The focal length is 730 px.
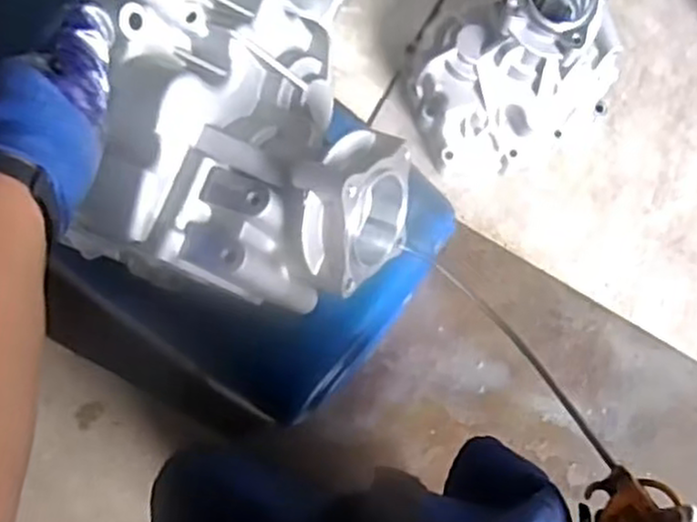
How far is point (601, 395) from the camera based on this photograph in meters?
0.889

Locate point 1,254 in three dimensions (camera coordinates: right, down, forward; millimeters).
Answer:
(-153, 1, 367)

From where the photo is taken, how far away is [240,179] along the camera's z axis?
1.712 ft

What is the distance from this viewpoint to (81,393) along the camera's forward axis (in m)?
1.295

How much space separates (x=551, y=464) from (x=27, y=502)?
0.889m

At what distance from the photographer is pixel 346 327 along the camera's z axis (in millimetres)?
657

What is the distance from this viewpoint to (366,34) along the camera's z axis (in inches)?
38.35

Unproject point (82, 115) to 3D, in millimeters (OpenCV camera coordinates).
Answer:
(-151, -80, 484)

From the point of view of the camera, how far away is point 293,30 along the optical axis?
0.584 metres

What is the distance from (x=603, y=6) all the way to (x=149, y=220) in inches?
21.60

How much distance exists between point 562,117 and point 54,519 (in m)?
1.044

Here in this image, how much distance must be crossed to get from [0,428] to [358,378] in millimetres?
607

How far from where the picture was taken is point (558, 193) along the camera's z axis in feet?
3.043

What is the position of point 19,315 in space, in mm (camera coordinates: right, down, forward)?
(-144, 28, 357)

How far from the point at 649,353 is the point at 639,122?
307 mm

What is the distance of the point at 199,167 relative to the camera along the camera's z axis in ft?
1.708

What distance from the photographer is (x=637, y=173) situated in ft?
3.067

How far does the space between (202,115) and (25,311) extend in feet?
0.688
